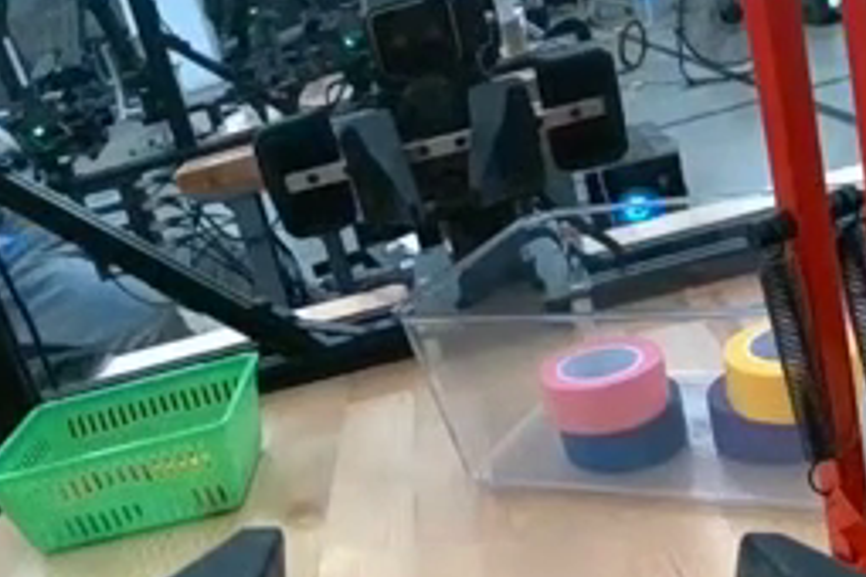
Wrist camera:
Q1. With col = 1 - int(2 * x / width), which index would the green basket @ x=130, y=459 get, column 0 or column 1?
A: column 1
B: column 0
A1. A

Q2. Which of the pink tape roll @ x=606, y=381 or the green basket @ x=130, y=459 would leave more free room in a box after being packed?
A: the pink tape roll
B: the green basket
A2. A

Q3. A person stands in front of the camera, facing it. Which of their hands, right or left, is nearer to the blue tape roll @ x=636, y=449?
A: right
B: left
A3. B

